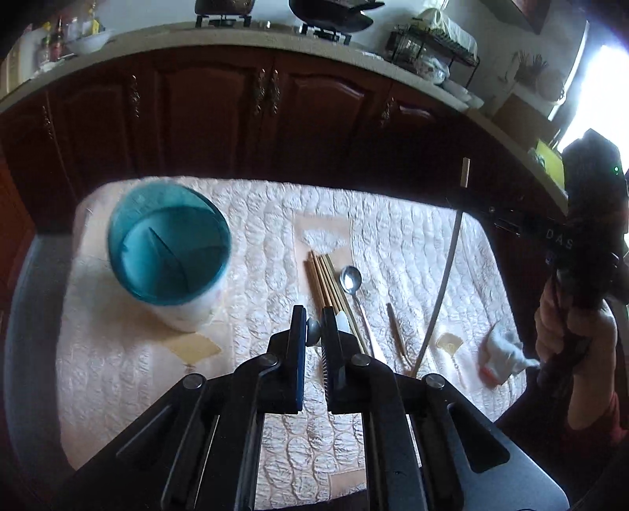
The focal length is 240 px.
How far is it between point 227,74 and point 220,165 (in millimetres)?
338

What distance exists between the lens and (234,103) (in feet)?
2.008

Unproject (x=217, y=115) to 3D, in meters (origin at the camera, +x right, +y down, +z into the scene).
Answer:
(-0.296, -0.448, 0.629)

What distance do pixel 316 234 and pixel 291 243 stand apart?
0.044 metres

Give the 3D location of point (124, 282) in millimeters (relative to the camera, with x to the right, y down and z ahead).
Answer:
(-159, 21, 159)

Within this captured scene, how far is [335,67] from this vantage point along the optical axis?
0.579 metres

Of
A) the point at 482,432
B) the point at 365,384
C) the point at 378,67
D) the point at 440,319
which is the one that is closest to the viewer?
the point at 482,432

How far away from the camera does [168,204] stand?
0.224 metres

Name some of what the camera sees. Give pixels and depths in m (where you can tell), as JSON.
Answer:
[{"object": "white quilted cover", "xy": [393, 220], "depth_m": 0.434}, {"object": "grey cable", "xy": [442, 291]}, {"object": "metal spoon", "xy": [351, 280], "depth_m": 0.369}, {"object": "white ceramic spoon", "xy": [342, 322]}]

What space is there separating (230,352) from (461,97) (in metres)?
1.338

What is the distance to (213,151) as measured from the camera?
0.733 metres

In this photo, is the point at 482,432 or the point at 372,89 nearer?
the point at 482,432

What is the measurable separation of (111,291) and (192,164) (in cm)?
64.9

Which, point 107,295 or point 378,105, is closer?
point 107,295

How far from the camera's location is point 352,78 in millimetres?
616

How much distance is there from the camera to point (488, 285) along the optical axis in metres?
0.430

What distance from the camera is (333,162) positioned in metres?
0.891

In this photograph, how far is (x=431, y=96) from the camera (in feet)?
2.258
